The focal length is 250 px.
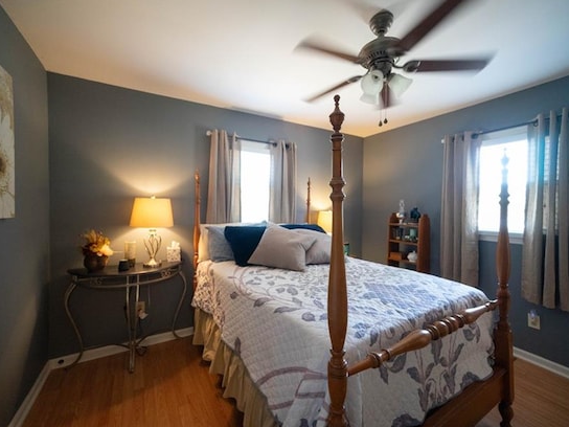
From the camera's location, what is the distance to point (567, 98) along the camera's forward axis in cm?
205

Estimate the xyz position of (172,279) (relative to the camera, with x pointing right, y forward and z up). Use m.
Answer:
(-1.17, 2.63, -0.69)

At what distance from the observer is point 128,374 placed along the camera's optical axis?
2040 millimetres

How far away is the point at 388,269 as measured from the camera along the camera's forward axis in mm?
2056

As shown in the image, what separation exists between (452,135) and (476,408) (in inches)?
103

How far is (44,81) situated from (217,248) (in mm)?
1956

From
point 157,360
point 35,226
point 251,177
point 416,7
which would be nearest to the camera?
point 416,7

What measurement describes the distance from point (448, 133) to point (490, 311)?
2244mm

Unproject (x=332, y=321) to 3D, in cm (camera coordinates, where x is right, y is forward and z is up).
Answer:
(17, 86, -38)

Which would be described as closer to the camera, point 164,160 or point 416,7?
point 416,7

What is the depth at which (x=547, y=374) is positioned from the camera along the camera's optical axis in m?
2.03

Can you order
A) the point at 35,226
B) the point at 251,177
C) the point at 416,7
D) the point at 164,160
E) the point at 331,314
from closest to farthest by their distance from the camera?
the point at 331,314
the point at 416,7
the point at 35,226
the point at 164,160
the point at 251,177

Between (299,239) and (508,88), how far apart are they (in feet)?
7.96

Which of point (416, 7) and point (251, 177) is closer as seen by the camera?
point (416, 7)

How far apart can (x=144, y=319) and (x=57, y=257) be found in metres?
0.93

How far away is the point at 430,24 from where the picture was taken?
1.20m

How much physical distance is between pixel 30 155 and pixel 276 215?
7.27 feet

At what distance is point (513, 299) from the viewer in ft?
7.76

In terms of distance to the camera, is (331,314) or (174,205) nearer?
(331,314)

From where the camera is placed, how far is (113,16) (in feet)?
5.07

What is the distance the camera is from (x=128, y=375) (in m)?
2.03

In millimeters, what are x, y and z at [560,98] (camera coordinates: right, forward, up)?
(2367, 2089, 982)

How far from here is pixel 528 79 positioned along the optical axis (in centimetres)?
213
